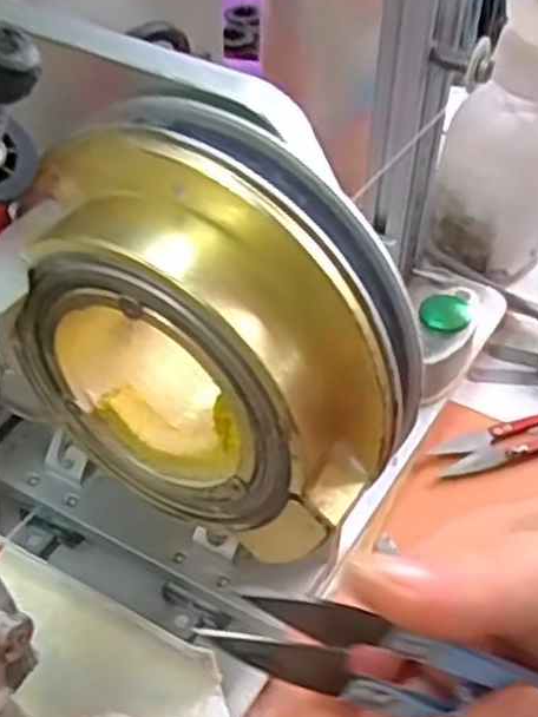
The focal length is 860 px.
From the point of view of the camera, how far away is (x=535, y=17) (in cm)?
42.1

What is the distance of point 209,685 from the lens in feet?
0.96

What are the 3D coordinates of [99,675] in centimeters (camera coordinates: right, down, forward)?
(-6.2, 11.5, 29.8)

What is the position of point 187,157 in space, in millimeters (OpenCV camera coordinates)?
(-18, -42, 205)

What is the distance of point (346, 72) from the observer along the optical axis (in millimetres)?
463

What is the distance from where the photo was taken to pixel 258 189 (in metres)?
0.20

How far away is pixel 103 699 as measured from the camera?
291 millimetres

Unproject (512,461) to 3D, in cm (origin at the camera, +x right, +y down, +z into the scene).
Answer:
(11.3, 5.0, 40.2)

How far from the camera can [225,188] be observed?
20.3cm

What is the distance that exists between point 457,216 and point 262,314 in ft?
0.95

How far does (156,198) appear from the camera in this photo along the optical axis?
8.49 inches

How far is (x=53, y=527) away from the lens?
344mm

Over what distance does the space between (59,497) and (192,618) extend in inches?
2.89

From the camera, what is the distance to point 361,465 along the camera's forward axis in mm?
234
